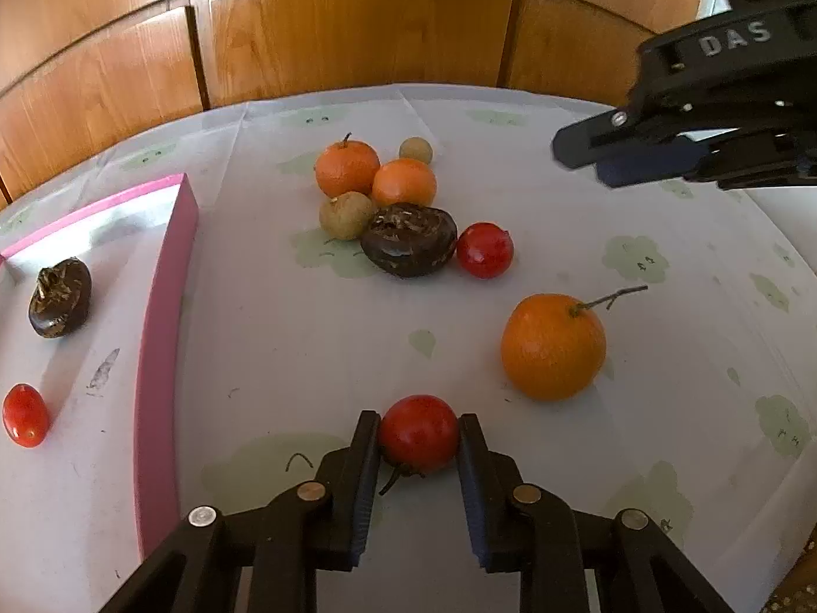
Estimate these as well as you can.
The red tomato at (485, 247) — how wide is it in reality?
2.7 centimeters.

Can the hand, opened 3 centimeters, get around the dark brown fruit at (407, 239)?
No.

Work out how far the dark brown fruit at (407, 239) is from the stem at (583, 305).
8.0 centimeters.

